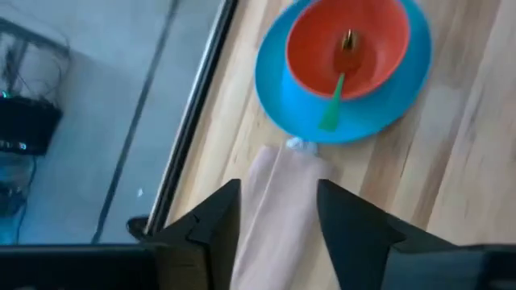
Please estimate how far the beige napkin at x=287, y=170 lies ahead of the gripper tips along its pointing axis. Answer in a sentence. -> The beige napkin at x=287, y=170 lies ahead of the gripper tips, along the gripper axis, by 10.7 inches.
Please estimate how far the blue plate at x=294, y=108 lies ahead of the gripper tips along its pointing axis. Answer in a sentence. -> The blue plate at x=294, y=108 lies ahead of the gripper tips, along the gripper axis, by 12.6 inches.
Please estimate how far the red bowl at x=375, y=17 lies ahead of the gripper tips along its pointing axis. Answer in a sentence. -> The red bowl at x=375, y=17 lies ahead of the gripper tips, along the gripper axis, by 11.8 inches.
Need the left-right offset of the red bowl at x=375, y=17 wrt the fingertips. Answer in a sentence. -> The left/right gap between the gripper fingers and the red bowl at x=375, y=17 measures 5.8 inches to the right.
Find how much the red bowl at x=375, y=17 is above or below the end effector axis, per the wrist camera. Answer in a sentence. -> According to the wrist camera, the red bowl at x=375, y=17 sits relative to the claw's center line at 4.0 inches up.
